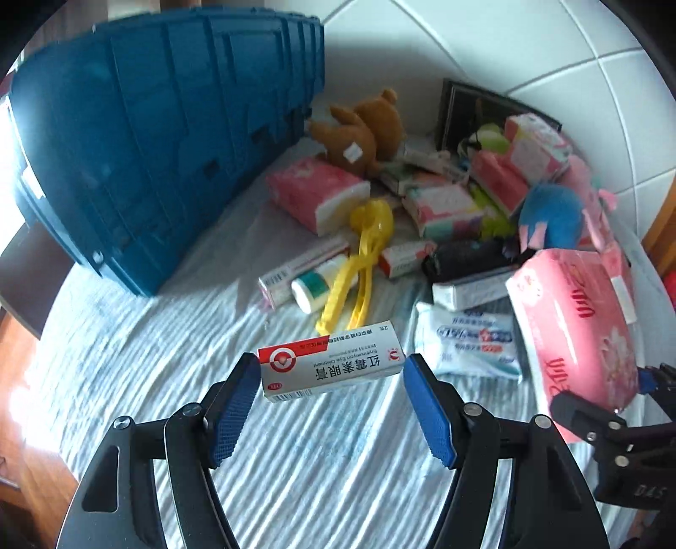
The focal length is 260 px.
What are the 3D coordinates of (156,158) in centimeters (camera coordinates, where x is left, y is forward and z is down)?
(14.9, 16.2, -10.9)

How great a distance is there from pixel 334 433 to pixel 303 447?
26 mm

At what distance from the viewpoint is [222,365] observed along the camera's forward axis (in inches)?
8.44

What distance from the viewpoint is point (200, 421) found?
6.9 centimetres

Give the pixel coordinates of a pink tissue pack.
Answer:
(579, 321)

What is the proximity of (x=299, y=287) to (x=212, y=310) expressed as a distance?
0.327 ft

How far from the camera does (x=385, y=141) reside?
367 millimetres

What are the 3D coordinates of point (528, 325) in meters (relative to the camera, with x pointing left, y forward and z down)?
(-0.118, 0.124, 0.022)

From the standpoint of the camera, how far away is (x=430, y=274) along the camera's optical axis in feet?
0.838

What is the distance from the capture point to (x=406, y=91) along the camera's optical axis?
0.494 m

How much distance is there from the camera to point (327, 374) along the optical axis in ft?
0.388

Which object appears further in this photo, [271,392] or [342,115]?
[342,115]

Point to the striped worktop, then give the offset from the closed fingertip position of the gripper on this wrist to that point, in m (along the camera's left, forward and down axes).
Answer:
(178, 380), offset (0.145, 0.072, 0.052)

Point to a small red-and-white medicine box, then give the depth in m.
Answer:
(330, 366), 0.120 m

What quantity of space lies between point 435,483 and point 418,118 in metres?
0.717

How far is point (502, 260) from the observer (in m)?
0.250

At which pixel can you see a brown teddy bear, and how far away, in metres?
(363, 131), 0.330 metres

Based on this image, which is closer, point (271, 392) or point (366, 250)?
point (271, 392)

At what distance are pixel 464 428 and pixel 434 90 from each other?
0.694m

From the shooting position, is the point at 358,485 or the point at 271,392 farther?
the point at 358,485

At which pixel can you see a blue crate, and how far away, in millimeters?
(169, 127), 159 millimeters

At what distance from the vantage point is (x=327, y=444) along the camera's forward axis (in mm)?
175
